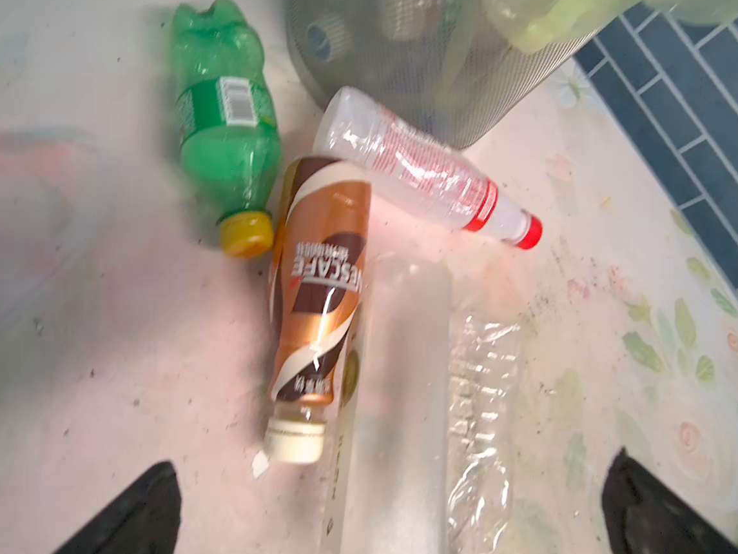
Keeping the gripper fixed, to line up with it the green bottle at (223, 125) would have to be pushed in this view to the right.
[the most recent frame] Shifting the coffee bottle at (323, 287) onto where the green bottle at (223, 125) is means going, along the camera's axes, 6.0 centimetres to the left, 8.7 centimetres up and 0.7 centimetres forward.
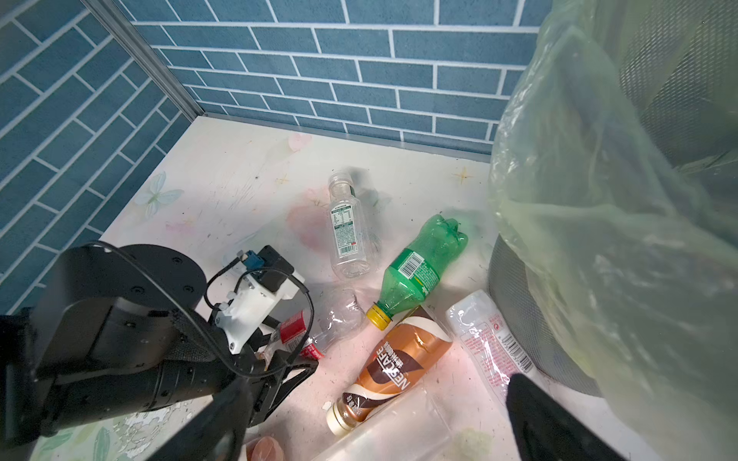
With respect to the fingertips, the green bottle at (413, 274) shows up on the right side of the frame.
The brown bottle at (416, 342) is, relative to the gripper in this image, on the right.
